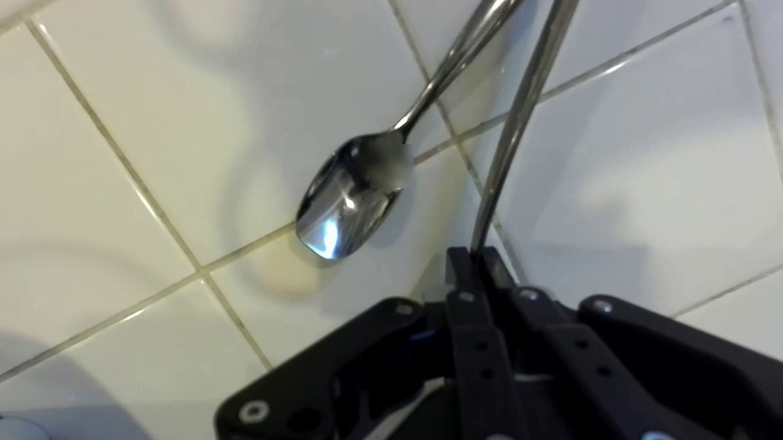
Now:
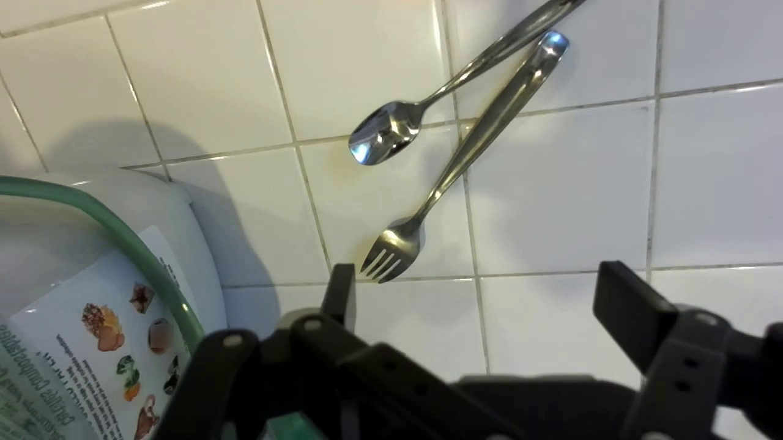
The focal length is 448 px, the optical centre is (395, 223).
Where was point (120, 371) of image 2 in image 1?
out of view
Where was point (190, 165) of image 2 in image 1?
[28, 379]
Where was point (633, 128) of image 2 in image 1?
[719, 55]
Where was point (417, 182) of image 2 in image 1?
[424, 257]
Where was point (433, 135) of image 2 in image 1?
[427, 173]
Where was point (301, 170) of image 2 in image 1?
[226, 310]
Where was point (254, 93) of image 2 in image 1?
[99, 214]
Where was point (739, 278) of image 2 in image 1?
out of view
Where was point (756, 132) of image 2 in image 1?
out of view
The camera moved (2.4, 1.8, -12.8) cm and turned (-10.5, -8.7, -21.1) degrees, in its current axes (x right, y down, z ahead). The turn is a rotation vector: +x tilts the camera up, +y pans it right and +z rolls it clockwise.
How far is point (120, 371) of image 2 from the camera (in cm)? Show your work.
Match in image 1: out of view, so can't triangulate
Estimated depth ≈ 25.2 cm
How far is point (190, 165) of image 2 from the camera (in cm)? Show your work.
Match in image 1: (28, 379)
Lens distortion: small
Without the rotation = (28, 379) rotated by (10.5, 8.7, 21.1) degrees = (121, 170)
Disparity in x = 121 − 190 = -69 px
Pixels from centre = 121 − 395 = -274 px
Depth = (focal length × move right − pixels from centre × move ahead) / disparity = (448 × 2.4 − (-274) × (-12.8)) / (-69) = (1075.2 − 3507.2) / (-69) = -2432 / (-69) = 35.2 cm
